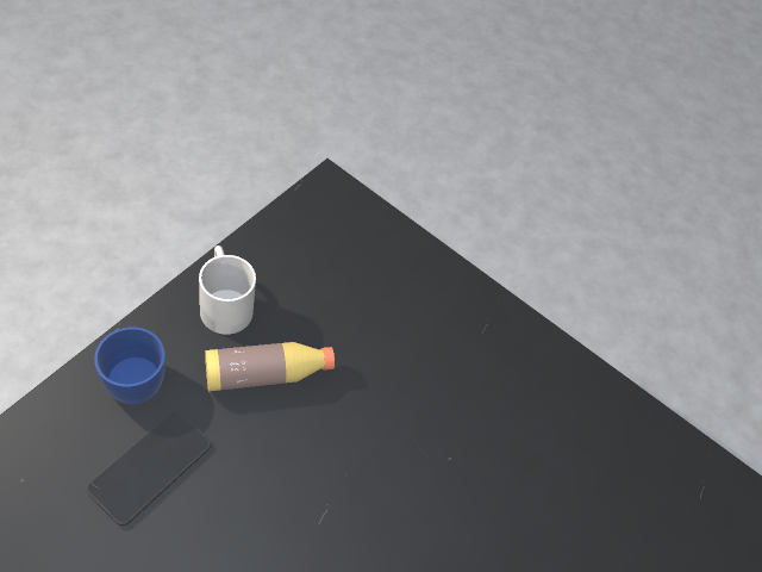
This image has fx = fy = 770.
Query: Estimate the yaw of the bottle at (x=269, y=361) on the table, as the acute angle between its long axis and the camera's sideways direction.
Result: 12°
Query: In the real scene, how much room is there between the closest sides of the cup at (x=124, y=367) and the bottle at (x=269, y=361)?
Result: 51 mm
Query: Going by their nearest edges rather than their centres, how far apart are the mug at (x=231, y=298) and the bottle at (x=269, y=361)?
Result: 40 mm
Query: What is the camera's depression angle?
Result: 55°
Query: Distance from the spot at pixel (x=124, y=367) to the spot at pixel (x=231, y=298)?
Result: 175 mm
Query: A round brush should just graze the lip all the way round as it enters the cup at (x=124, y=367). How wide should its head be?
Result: 76 mm
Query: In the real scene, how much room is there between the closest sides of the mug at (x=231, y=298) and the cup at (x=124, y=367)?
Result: 79 mm
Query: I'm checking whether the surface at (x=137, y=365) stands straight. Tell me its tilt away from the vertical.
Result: 90°
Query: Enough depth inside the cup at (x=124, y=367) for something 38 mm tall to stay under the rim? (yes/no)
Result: Yes
